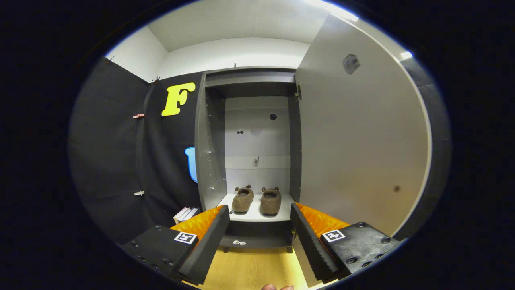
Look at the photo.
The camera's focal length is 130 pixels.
Find the true width of the brown fuzzy shoe at x=268, y=206. No need to be exact. roughly 8 cm
distance from camera to the brown fuzzy shoe at x=268, y=206? No need to be exact. roughly 46 cm
